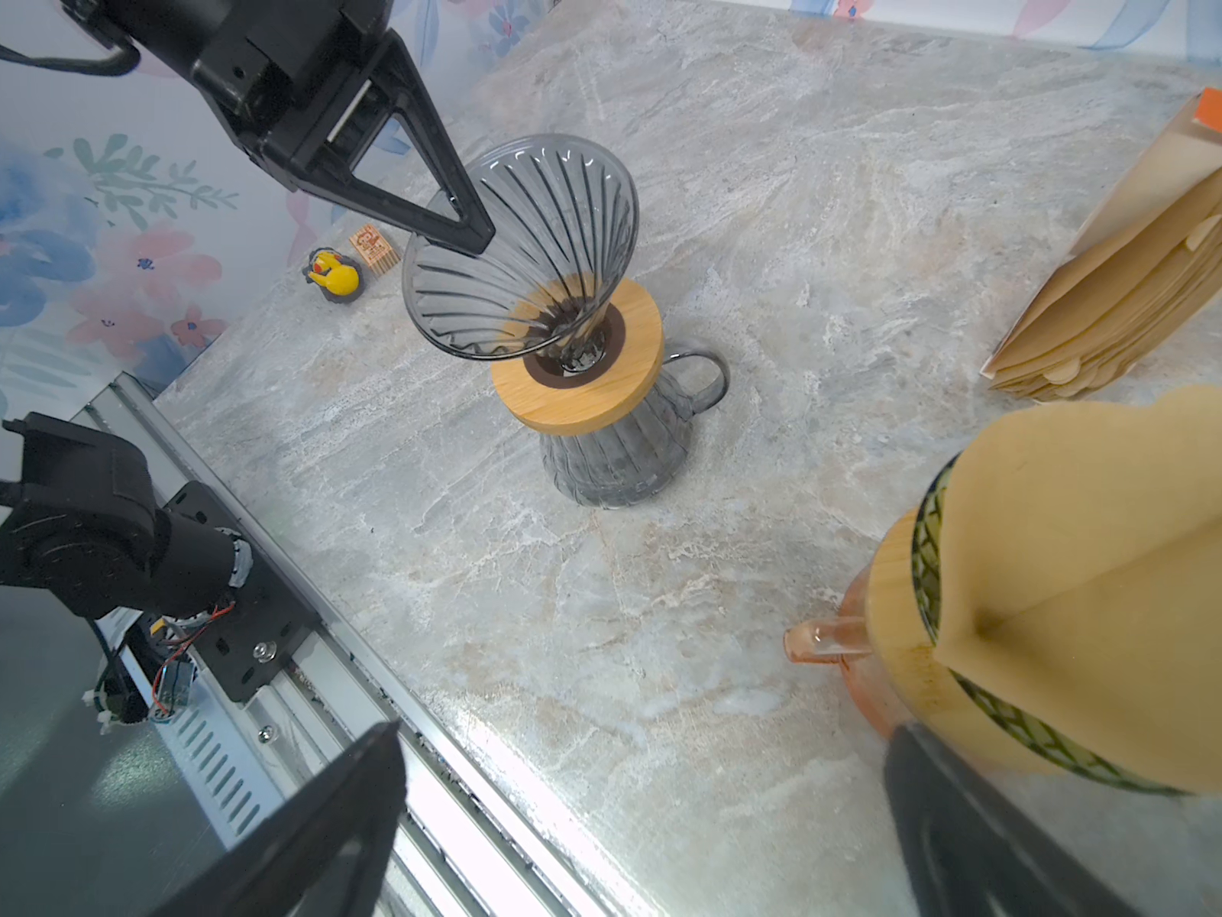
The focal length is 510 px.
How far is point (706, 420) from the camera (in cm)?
37.6
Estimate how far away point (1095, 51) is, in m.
0.458
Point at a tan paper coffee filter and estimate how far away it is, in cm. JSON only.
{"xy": [1152, 603], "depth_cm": 15.2}
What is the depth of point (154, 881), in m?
0.315
